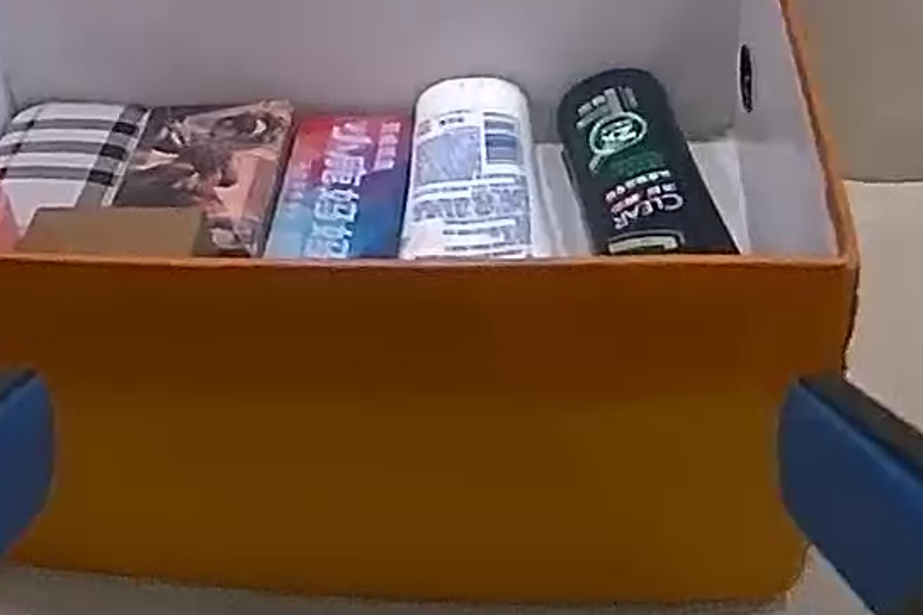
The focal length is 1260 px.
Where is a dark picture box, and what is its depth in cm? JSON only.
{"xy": [215, 163], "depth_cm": 44.8}
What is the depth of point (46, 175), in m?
0.452
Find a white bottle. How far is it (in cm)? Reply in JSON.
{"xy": [473, 172], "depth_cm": 41.8}
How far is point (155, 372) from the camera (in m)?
0.284
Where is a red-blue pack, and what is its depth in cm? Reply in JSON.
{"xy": [342, 189], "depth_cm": 43.9}
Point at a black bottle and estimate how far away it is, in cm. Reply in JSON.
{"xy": [639, 167], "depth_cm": 40.8}
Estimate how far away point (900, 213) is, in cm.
45.9
